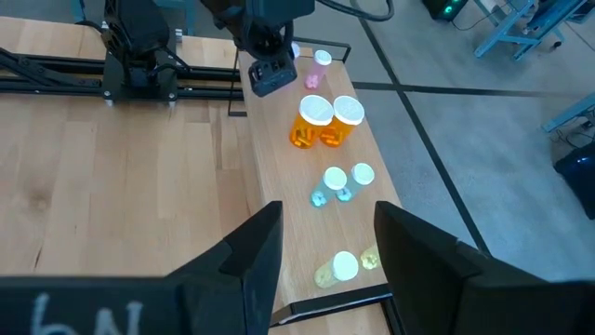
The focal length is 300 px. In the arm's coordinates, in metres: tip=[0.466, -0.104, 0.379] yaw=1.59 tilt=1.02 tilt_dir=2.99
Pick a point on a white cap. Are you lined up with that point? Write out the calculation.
White cap: at (317, 112)
Spot straight below the gripper: below the picture
Error right in the picture ≈ 0.062 m
Error up in the picture ≈ 0.237 m
Picture right, in the arm's axes = (cos(yaw), sin(yaw)) = (cos(1.59), sin(1.59)) = (-0.019, 1.000)
Picture up, in the arm's axes = (-sin(yaw), cos(yaw)) = (-1.000, -0.019)
Move = error right · picture right + error up · picture up = 0.062 · (-0.019, 1.000) + 0.237 · (-1.000, -0.019) = (-0.238, 0.057) m
Target = tip + move = (0.466, -0.104) + (-0.238, 0.057) = (0.228, -0.047) m
Distance to move = √((-0.238)² + 0.057²) = 0.245 m
Lined up (within 0.02 m)? 0.245 ≥ 0.02, so no
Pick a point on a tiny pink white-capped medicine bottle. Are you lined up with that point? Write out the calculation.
Tiny pink white-capped medicine bottle: at (323, 59)
Spot straight below the gripper: below the picture
Error right in the picture ≈ 0.075 m
Error up in the picture ≈ 0.358 m
Picture right, in the arm's axes = (cos(yaw), sin(yaw)) = (cos(1.59), sin(1.59)) = (-0.019, 1.000)
Picture up, in the arm's axes = (-sin(yaw), cos(yaw)) = (-1.000, -0.019)
Move = error right · picture right + error up · picture up = 0.075 · (-0.019, 1.000) + 0.358 · (-1.000, -0.019) = (-0.359, 0.068) m
Target = tip + move = (0.466, -0.104) + (-0.359, 0.068) = (0.107, -0.036) m
Distance to move = √((-0.359)² + 0.068²) = 0.365 m
Lined up (within 0.02 m)? 0.365 ≥ 0.02, so no
